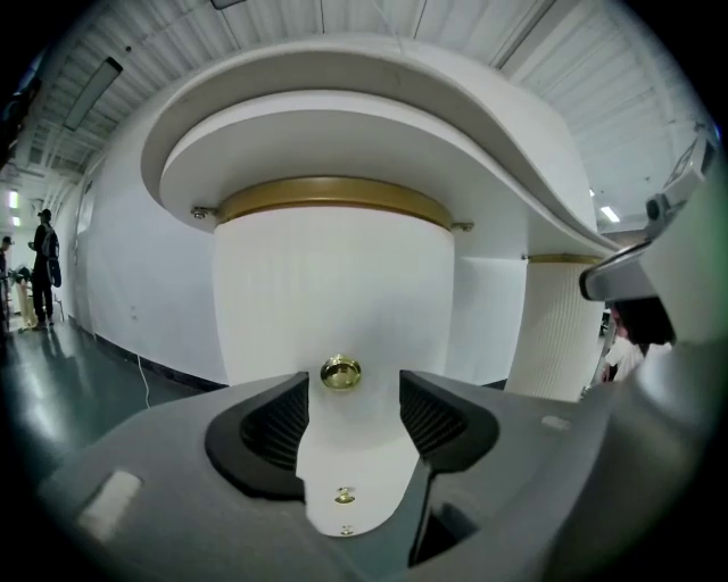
(1) Kindly provide the distance between the spot at (205, 246) and the spot at (488, 180). (Unit: cm)
Solution: 95.4 centimetres.
(2) Kindly provide the distance between the spot at (490, 182) and the spot at (203, 240). (Unit: cm)
Solution: 97.3 centimetres.
(3) Kindly provide the distance between the spot at (499, 274) and the spot at (422, 376). (Unit: cm)
Solution: 86.9 centimetres.
(4) Quick one: depth of the spot at (205, 246) in cm?
Solution: 60.8 centimetres.
(5) Which lies at the greater depth: the spot at (422, 376) or the spot at (499, 274)?
Solution: The spot at (499, 274).
(6) What's the depth of the spot at (478, 279) in this frame in cm?
Solution: 67.5 centimetres.
(7) distance from camera to the spot at (488, 180) in cm?
Solution: 10.2 centimetres.
